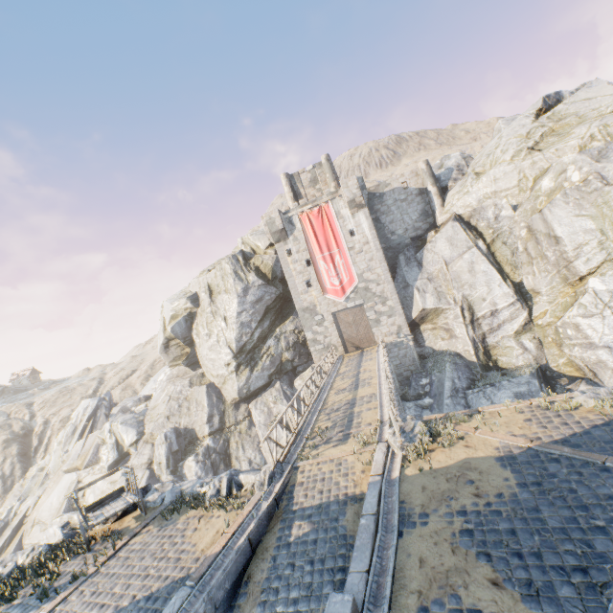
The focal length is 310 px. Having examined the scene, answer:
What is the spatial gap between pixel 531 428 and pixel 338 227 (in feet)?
72.5

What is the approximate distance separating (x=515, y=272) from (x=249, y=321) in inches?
887

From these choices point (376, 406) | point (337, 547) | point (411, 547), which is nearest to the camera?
point (411, 547)

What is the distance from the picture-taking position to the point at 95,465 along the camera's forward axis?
1226 inches

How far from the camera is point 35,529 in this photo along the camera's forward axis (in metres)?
28.6

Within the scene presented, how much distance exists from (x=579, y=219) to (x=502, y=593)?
2107cm

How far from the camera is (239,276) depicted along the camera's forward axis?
3086cm

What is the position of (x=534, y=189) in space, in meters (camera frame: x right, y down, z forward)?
(16.07, -8.25, 21.56)

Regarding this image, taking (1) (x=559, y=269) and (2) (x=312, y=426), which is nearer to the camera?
(2) (x=312, y=426)

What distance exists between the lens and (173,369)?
123 feet

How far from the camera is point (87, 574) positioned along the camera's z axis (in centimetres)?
822

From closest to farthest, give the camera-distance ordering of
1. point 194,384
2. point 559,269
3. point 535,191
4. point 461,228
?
1. point 559,269
2. point 535,191
3. point 461,228
4. point 194,384

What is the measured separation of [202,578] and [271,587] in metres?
1.52

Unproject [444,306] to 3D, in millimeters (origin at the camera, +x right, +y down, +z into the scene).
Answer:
(11353, 39, 25141)

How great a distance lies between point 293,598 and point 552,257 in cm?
2292

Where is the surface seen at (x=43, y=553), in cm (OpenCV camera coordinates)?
(-855, 802, 997)

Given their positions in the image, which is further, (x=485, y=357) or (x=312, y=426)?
(x=485, y=357)

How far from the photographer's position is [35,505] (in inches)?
1229

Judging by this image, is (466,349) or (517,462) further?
(466,349)

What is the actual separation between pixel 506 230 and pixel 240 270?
23.5 metres

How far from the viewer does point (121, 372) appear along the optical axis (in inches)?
2334

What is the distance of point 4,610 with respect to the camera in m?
8.03

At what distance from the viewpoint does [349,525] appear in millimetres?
7520
